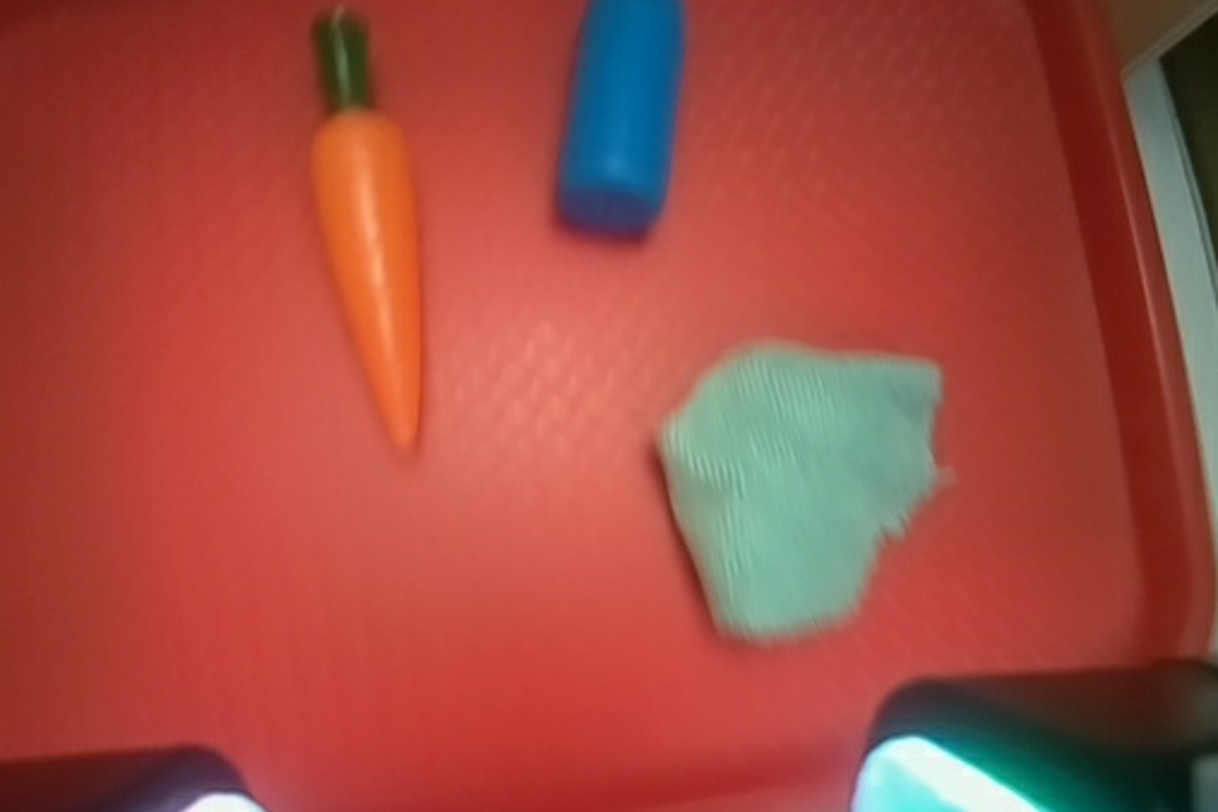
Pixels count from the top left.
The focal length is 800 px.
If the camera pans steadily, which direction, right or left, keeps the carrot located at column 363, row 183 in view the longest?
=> Left
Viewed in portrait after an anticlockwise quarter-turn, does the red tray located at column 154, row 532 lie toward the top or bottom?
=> Bottom
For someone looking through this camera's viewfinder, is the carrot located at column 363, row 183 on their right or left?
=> Left
